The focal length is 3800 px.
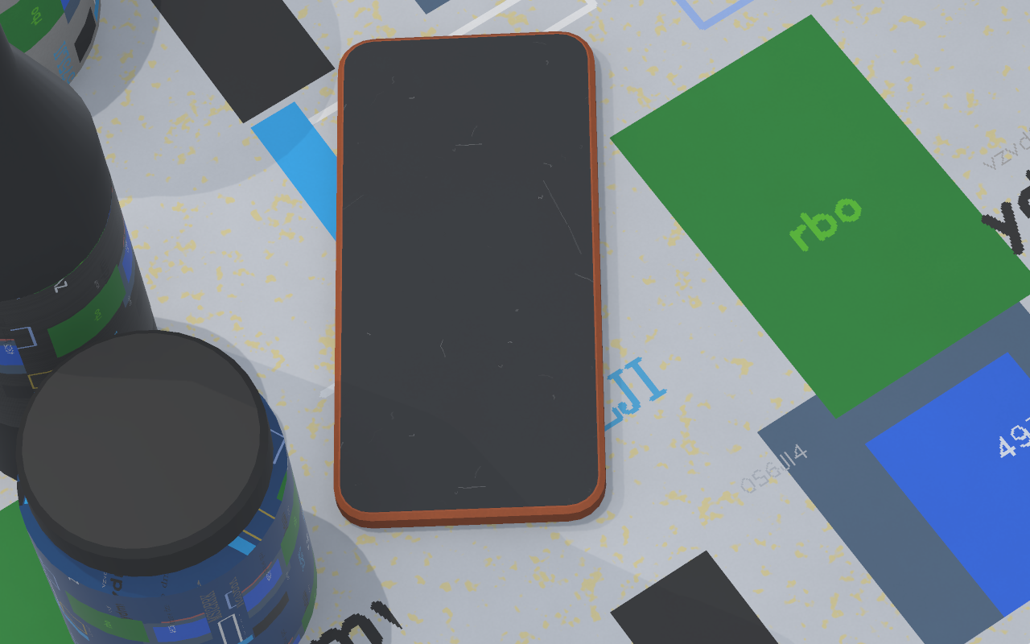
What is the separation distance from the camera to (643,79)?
1.139m

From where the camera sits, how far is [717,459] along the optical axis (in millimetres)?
1079

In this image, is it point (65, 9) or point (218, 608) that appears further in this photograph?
point (65, 9)

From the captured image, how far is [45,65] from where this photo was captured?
112.4cm

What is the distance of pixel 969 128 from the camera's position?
1124 millimetres

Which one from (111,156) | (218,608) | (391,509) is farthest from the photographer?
(111,156)

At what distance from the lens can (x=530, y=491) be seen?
1069 millimetres

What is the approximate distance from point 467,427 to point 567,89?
0.115 metres

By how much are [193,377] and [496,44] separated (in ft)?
0.642

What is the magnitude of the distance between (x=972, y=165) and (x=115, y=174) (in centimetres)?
25.4

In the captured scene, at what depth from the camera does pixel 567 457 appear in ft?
3.520

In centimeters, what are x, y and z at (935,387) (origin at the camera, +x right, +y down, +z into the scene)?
(12.0, 1.9, 108.6)

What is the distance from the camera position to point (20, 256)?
96.8cm

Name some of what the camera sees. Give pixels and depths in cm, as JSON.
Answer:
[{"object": "jar", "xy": [163, 497], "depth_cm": 97.2}]

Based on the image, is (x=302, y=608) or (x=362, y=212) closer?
(x=302, y=608)

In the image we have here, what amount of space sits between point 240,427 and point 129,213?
165 mm

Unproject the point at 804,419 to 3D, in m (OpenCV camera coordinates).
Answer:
(0.082, 0.028, 1.083)

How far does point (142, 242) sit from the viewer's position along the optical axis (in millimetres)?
1123
